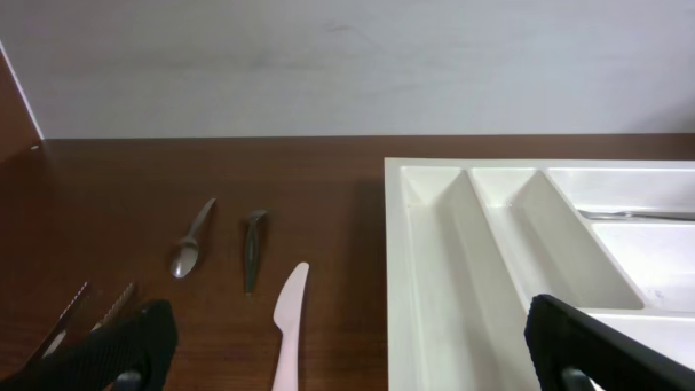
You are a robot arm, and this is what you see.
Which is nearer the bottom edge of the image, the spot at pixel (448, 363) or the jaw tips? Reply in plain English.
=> The spot at pixel (448, 363) is nearer the bottom of the image than the jaw tips.
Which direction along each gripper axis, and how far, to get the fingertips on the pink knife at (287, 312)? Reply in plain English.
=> It's 5.4 centimetres left, 15.6 centimetres down and 15.7 centimetres forward in the gripper's frame.
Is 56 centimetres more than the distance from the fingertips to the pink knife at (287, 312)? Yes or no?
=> yes
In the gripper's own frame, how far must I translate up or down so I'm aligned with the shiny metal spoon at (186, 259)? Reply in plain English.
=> It's 14.7 centimetres down.
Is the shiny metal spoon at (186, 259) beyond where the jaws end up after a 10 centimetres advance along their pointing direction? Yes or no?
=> yes
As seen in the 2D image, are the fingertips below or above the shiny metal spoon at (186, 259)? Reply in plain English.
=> The fingertips appear below the shiny metal spoon at (186, 259) in the 2D image.
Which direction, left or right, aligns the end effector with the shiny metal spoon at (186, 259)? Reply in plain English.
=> Going by the photo, left.
